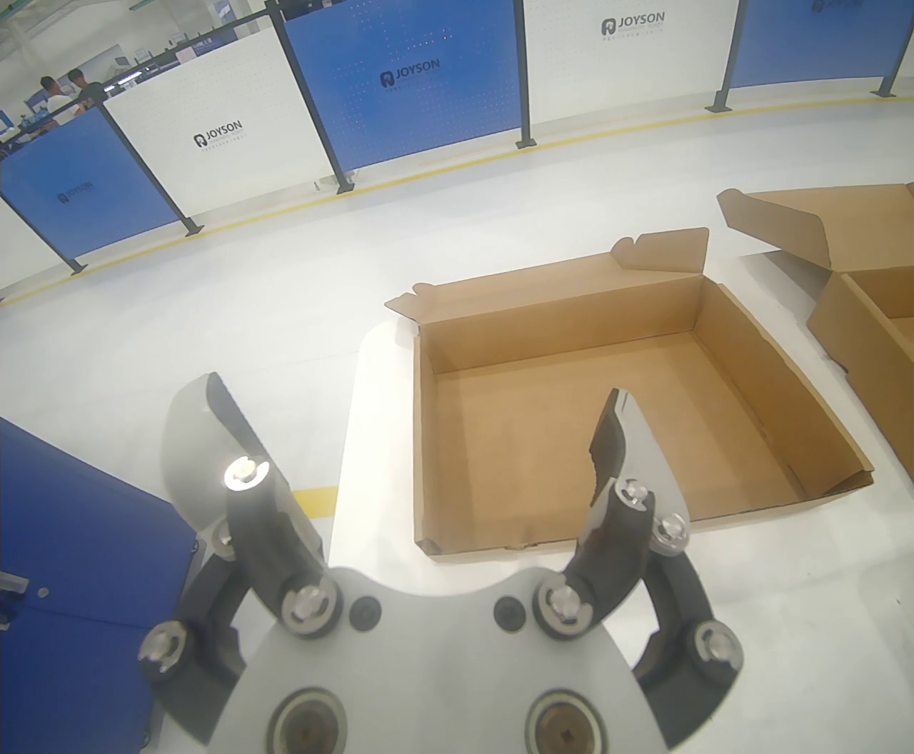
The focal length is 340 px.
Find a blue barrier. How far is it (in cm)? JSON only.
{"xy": [401, 77], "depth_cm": 226.9}
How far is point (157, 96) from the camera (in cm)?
218.2
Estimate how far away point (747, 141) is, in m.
2.06
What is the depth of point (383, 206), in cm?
246.3
